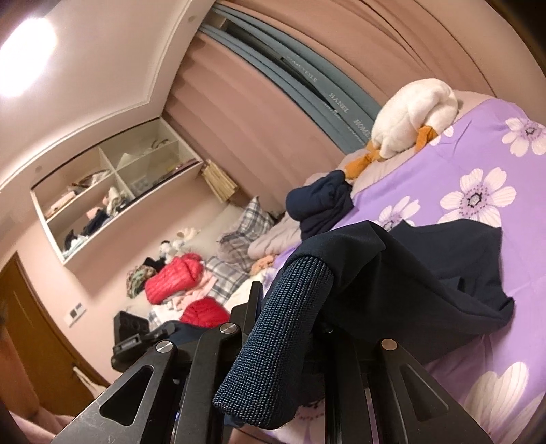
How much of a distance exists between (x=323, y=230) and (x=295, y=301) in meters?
0.813

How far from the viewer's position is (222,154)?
6.001ft

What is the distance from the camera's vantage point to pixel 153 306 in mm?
1066

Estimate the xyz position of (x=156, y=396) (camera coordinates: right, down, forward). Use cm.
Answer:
(-3.5, 4.9, 4.2)

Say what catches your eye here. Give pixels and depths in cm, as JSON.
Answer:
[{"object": "open wall shelf", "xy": [112, 191], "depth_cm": 126.5}]

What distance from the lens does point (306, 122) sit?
1.323 metres

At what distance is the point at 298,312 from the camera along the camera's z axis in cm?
6.8

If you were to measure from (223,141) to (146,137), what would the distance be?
856mm

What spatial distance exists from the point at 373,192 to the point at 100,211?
68.11 inches

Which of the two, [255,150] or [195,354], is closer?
[195,354]

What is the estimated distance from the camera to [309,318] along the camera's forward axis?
0.069 metres

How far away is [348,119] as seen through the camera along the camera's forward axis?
47.15 inches

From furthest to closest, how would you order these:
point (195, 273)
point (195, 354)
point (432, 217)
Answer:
point (195, 273) > point (432, 217) > point (195, 354)

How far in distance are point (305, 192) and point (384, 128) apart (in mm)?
446

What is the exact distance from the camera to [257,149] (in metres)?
1.654

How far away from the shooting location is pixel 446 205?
367mm

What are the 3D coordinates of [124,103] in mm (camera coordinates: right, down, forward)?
(-1283, -1141, 1220)

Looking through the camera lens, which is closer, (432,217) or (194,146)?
(432,217)
